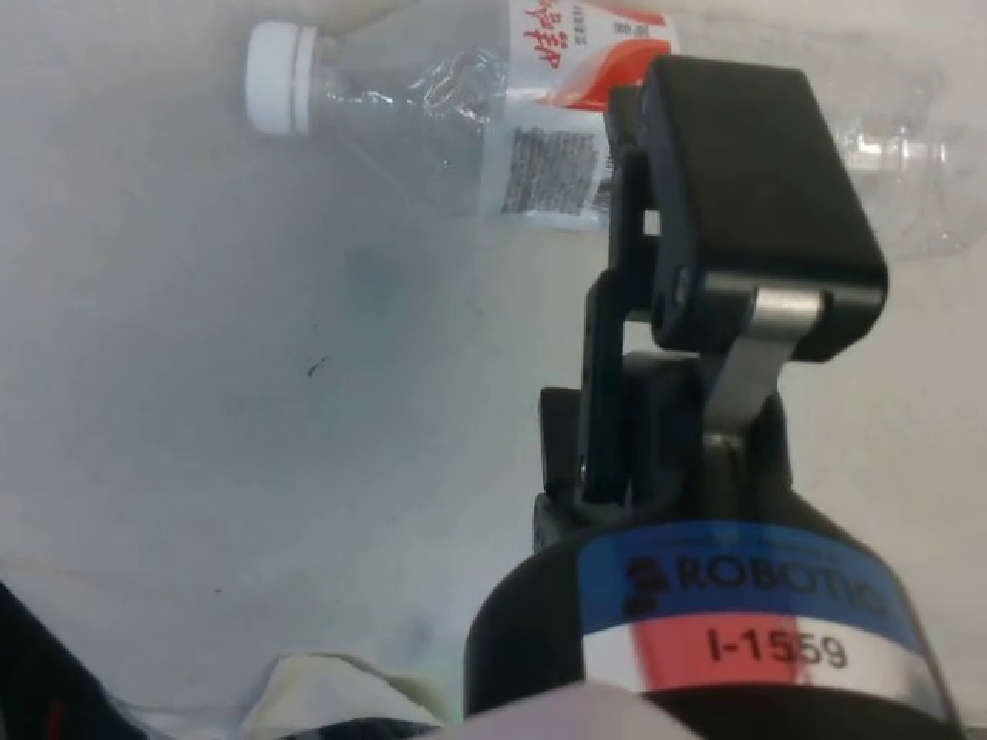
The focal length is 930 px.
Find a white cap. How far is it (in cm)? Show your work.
Pixel: (282, 47)
Edges: (245, 75), (310, 80)
Size in the image = sqrt((310 - 245)**2 + (80 - 75)**2) = 65 px
Actual size ~ 1.8 cm
Distance from the camera = focal length * actual size / size in the image = 930 * 1.8 / 65 = 25.8 cm
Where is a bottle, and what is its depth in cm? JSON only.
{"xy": [471, 104], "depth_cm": 26.0}
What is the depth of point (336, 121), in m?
0.27
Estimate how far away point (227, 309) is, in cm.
39.3
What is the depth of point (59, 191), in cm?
34.8
